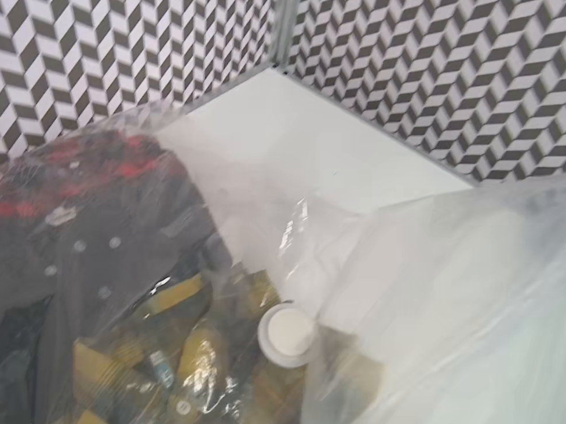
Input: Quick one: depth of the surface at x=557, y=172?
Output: Approx. 0.659 m.
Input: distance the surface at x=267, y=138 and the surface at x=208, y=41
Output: Approx. 0.182 m.
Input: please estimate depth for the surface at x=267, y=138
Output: Approx. 0.649 m.
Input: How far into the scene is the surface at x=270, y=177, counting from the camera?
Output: Approx. 0.594 m.
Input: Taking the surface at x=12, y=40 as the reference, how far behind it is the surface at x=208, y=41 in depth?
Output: Approx. 0.252 m.
